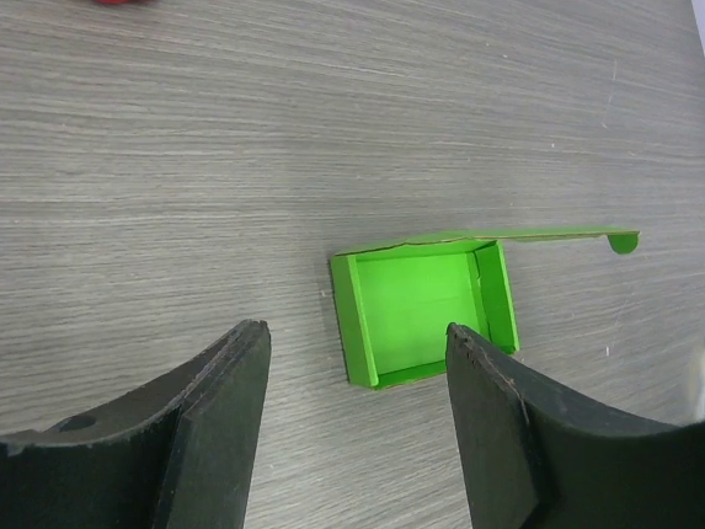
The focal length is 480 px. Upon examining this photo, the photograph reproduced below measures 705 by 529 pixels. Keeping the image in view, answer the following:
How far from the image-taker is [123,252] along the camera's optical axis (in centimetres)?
24.6

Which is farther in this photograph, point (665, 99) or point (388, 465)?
point (665, 99)

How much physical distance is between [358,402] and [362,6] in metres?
0.281

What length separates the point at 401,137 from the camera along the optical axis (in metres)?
0.352

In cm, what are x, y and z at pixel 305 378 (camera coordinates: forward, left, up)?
(28.0, 2.7, -6.6)

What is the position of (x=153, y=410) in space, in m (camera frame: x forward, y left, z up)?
(0.083, 0.034, -0.025)

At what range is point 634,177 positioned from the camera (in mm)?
500

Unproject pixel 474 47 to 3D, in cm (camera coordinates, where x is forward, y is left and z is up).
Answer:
(41.1, -10.4, 18.5)

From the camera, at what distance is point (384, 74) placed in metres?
0.355

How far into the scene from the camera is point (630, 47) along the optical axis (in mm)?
549

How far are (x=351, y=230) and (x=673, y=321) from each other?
384mm

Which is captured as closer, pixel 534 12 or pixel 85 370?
pixel 85 370

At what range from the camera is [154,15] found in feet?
0.915

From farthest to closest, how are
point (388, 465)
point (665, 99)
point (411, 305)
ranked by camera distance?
point (665, 99)
point (411, 305)
point (388, 465)

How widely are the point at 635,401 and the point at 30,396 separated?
0.462 metres

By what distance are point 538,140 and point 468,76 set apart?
8.9 centimetres

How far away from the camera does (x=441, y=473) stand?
312 millimetres

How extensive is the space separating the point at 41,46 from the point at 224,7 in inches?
4.17

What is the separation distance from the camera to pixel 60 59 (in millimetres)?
251

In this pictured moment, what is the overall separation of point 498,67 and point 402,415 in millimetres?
309

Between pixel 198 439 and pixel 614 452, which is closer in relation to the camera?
pixel 614 452

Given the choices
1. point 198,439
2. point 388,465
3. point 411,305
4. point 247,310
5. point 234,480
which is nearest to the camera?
point 198,439

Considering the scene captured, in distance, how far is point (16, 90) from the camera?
238 mm
